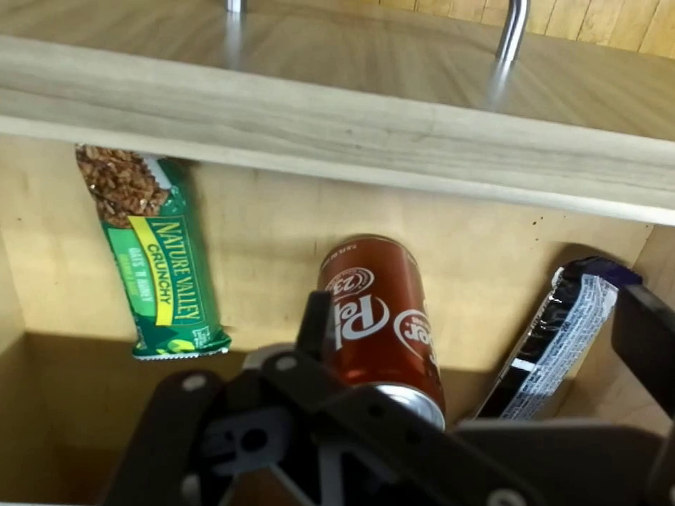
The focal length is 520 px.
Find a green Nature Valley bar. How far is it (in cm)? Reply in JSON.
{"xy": [165, 270], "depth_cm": 25.5}
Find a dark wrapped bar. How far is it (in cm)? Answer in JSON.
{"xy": [550, 348], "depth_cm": 30.3}
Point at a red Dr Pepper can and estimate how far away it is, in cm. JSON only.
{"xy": [380, 314], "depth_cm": 21.9}
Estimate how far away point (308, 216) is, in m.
0.270
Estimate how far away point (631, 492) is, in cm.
7.9
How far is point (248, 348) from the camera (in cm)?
31.8
